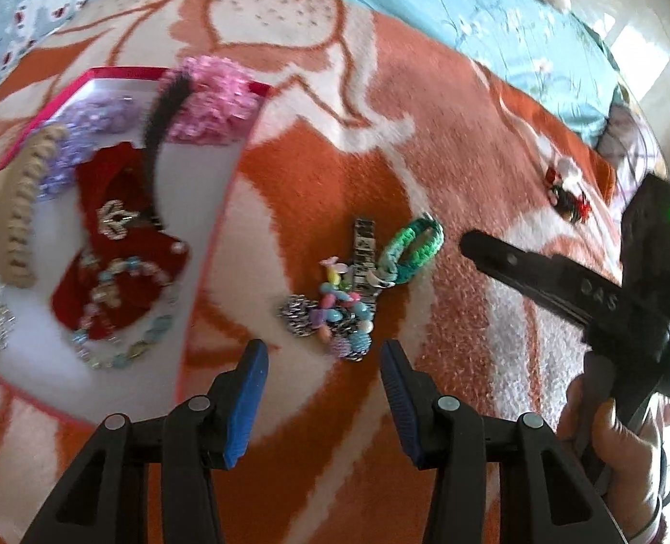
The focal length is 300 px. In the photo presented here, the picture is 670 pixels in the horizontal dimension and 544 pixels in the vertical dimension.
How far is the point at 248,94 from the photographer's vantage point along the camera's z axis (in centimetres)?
21.0

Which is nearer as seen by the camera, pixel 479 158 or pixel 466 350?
pixel 466 350

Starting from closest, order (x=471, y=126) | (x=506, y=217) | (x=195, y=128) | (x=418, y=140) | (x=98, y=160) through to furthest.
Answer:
1. (x=98, y=160)
2. (x=195, y=128)
3. (x=506, y=217)
4. (x=418, y=140)
5. (x=471, y=126)

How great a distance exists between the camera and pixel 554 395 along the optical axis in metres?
0.181

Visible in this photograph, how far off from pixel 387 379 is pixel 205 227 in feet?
0.470

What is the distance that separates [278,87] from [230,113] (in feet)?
0.364

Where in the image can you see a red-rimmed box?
(97, 75)

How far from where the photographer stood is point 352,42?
344 millimetres

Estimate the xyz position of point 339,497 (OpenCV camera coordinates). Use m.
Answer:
(0.004, 0.132, 0.138)

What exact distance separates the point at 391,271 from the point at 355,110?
220mm

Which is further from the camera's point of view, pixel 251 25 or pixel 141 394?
pixel 251 25

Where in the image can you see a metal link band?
[363,258]

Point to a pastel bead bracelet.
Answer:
[338, 311]

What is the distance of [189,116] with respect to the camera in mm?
187

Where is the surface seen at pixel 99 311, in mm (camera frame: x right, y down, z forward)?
(-123, 21, 119)

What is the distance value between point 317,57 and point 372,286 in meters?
0.316

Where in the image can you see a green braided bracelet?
(413, 244)

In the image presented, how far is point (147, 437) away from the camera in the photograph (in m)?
0.062

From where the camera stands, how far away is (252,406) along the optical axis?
0.089m

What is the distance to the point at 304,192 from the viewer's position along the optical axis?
0.231 m

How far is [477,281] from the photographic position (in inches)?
8.94
